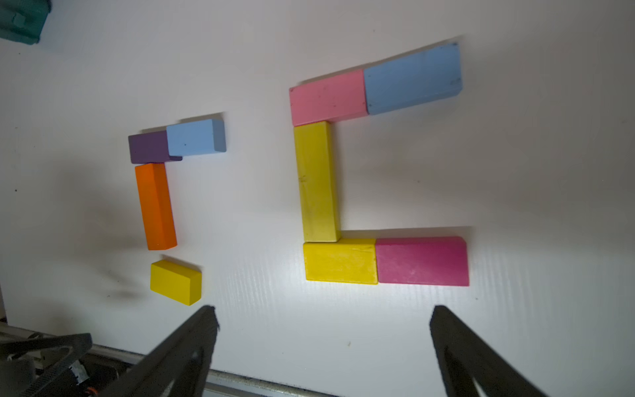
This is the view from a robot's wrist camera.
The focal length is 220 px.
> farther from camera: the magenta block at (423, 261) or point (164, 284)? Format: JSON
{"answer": "point (164, 284)"}
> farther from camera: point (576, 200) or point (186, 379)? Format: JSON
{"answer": "point (576, 200)"}
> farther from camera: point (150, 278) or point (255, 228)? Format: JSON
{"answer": "point (150, 278)"}
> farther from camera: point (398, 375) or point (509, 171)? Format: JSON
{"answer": "point (398, 375)"}
